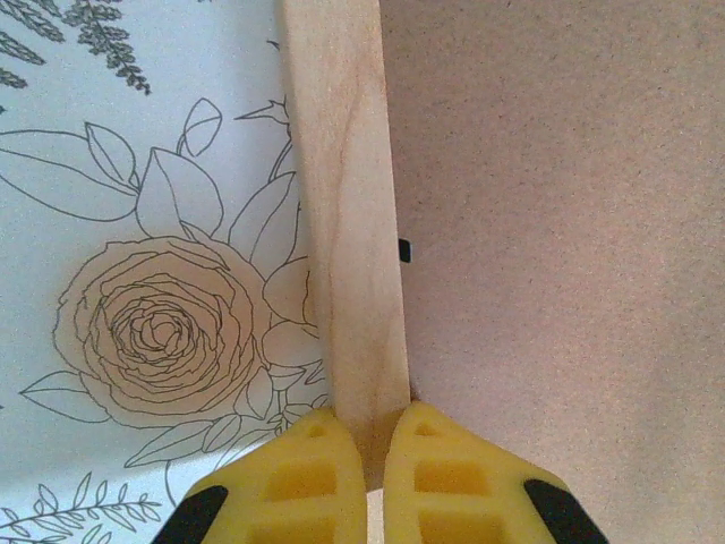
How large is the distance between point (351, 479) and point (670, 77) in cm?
10.4

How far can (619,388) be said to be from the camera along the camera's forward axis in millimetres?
112

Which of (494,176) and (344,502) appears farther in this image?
(494,176)

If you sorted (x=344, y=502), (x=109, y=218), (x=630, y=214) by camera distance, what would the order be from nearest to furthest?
1. (x=344, y=502)
2. (x=109, y=218)
3. (x=630, y=214)

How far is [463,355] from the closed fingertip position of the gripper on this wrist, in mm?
27

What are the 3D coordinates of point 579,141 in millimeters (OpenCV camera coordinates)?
(46, -28, 94)

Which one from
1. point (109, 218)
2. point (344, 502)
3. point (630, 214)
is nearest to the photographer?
point (344, 502)

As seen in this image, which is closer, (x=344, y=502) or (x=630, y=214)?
(x=344, y=502)

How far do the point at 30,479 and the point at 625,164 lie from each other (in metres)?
0.142

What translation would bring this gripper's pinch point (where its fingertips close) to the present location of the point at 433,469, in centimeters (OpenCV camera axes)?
(0.9, -0.3, -2.3)

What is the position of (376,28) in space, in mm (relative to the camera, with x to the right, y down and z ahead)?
(2, -42, 75)

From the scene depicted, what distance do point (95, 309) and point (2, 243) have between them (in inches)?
0.73

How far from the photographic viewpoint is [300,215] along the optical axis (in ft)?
0.289

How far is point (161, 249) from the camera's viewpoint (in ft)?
0.273

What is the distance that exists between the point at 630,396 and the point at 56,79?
0.142 meters

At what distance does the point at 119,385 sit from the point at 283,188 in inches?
2.03

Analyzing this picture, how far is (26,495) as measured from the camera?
8.9cm

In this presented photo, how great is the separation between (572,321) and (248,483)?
8.0 centimetres

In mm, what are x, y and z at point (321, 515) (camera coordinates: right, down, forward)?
(-6, 32, 58)

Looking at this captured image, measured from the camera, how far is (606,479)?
0.120 meters

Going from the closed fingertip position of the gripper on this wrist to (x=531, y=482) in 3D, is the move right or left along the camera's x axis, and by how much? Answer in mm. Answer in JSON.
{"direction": "right", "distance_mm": 22}

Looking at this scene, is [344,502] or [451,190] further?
[451,190]

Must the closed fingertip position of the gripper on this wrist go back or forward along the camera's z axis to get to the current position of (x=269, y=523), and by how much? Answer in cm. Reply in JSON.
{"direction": "back", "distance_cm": 3.6}

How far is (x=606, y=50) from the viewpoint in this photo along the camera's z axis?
90mm

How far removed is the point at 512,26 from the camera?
0.085 metres

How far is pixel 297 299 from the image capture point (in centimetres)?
9.2

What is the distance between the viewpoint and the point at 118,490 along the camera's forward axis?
93mm
